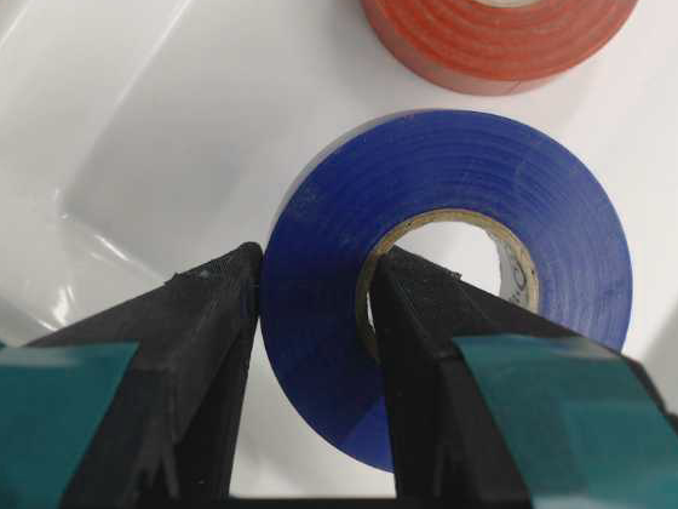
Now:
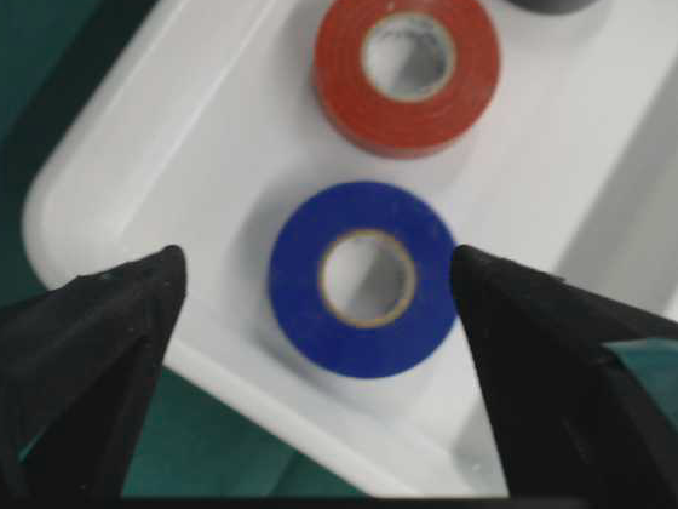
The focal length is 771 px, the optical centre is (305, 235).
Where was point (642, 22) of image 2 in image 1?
out of view
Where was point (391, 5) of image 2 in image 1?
out of view
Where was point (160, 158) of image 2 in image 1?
[121, 82]
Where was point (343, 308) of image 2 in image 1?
hidden
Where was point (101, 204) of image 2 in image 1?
[25, 153]
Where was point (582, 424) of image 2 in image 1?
on the gripper
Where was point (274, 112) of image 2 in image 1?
[295, 17]
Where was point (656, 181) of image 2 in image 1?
out of view
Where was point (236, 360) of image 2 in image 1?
hidden
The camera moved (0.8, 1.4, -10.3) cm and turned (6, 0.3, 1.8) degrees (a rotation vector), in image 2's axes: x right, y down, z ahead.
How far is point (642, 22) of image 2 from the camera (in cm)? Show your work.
Same point in image 1: out of view, so can't triangulate
Estimated depth ≈ 33.4 cm
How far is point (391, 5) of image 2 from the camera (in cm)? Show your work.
Same point in image 1: out of view, so can't triangulate
Estimated depth ≈ 30.8 cm
